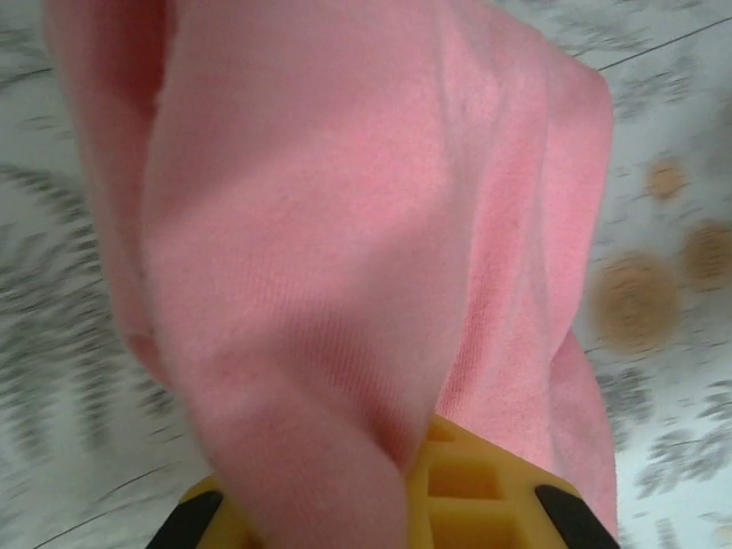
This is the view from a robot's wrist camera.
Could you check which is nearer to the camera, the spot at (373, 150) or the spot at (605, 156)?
the spot at (373, 150)
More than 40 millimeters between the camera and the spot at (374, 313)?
yes
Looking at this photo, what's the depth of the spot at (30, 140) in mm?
143 millimeters
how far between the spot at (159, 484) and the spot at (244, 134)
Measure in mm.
135 millimeters
